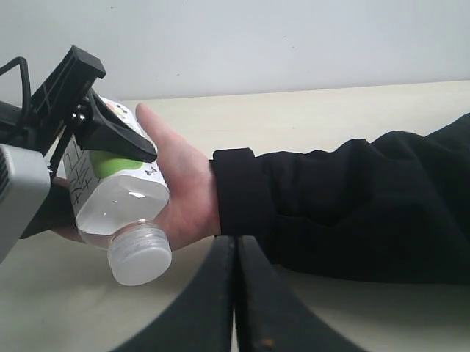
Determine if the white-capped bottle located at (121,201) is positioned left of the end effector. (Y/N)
Y
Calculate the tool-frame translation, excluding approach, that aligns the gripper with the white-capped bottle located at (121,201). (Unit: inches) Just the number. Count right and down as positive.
(-2.9, 1.3)
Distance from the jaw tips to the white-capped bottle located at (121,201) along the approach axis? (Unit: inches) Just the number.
4.4
